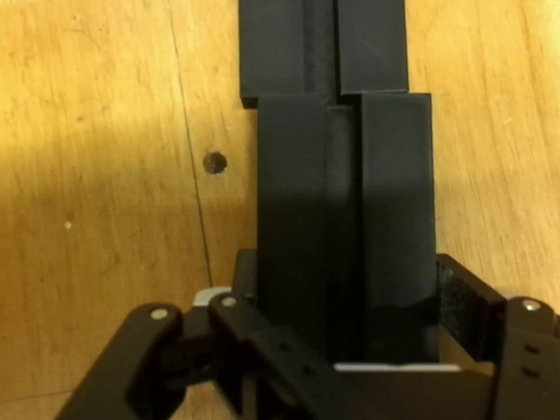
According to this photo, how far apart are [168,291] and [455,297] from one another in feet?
0.347

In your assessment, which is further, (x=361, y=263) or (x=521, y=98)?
(x=521, y=98)

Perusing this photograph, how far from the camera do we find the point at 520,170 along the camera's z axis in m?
0.173

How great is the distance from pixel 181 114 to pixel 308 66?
0.055m

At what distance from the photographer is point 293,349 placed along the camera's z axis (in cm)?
9.3

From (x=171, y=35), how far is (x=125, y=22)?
2.1 centimetres

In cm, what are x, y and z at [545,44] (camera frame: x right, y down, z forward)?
(10.8, -6.7, 17.9)

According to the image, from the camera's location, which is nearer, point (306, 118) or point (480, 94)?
point (306, 118)

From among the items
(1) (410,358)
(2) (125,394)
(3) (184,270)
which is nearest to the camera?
(2) (125,394)

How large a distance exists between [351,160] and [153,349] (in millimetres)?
98

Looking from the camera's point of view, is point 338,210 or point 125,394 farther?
point 338,210

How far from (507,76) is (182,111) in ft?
0.437

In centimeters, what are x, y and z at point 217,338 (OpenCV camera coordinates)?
(-1.7, 3.4, 11.3)

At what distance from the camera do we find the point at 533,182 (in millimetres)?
173

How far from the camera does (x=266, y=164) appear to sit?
15.3cm

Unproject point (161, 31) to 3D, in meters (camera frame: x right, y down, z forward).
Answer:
(-0.050, -0.075, 0.180)

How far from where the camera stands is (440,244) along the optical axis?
0.170 metres

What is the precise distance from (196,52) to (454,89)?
0.107m

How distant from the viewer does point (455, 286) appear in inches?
5.64

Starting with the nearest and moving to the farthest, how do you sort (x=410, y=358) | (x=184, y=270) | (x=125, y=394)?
(x=125, y=394) → (x=410, y=358) → (x=184, y=270)

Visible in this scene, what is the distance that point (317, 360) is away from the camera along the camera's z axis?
0.294 ft

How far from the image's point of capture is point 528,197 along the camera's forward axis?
17.2 centimetres

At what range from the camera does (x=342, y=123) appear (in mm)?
162
